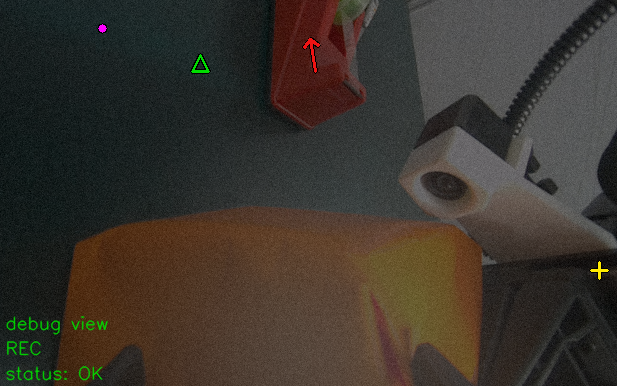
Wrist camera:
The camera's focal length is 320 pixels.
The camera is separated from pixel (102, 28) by 160 mm.
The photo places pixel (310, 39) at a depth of 256 mm.
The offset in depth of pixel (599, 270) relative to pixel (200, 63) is -62 mm.
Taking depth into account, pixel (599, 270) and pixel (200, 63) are 236 mm apart.
